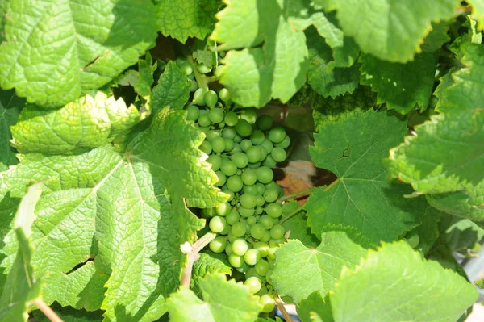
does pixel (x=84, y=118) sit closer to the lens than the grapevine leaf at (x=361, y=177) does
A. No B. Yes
B
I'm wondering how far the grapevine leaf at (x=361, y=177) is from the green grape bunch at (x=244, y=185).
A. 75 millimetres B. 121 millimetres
A
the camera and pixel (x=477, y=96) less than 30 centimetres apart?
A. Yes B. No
B
